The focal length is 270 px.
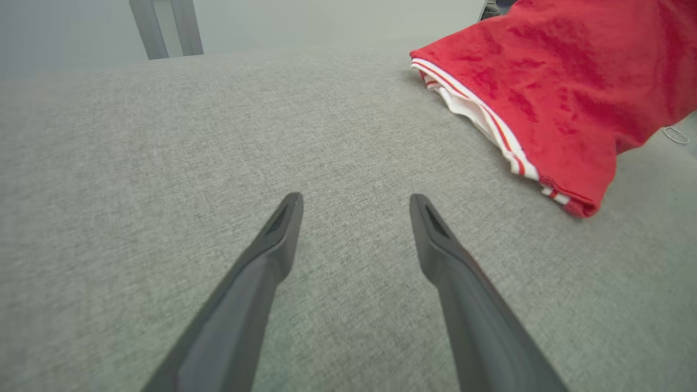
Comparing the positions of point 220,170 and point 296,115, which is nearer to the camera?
point 220,170

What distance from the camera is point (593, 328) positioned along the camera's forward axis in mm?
118

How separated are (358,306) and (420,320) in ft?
0.083

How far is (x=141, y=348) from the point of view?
3.17 inches

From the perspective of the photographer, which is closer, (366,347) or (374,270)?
(366,347)

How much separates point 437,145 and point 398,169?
47mm

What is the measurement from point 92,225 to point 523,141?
252 mm

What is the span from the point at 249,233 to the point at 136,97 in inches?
5.90

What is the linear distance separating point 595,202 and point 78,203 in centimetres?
27.8

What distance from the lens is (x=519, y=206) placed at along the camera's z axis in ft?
0.534

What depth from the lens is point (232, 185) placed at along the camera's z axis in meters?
0.133

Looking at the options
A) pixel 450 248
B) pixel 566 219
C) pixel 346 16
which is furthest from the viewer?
pixel 346 16

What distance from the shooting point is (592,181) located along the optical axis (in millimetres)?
173

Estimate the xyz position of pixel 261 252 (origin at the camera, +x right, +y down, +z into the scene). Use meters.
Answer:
(-0.025, 0.019, 0.076)

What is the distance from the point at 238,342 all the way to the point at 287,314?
0.038 metres

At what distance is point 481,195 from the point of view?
0.532 ft

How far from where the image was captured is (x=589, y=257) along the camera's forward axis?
147 mm

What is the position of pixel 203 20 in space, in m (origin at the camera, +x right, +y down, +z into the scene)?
(-0.278, -0.312, 0.491)

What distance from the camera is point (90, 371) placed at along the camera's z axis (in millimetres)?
74

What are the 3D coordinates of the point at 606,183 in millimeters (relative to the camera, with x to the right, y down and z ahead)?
(173, -1, 173)

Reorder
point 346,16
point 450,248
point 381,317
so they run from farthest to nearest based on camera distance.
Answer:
point 346,16 > point 381,317 > point 450,248

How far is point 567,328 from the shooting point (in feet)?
0.378

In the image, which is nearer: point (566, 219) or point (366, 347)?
point (366, 347)
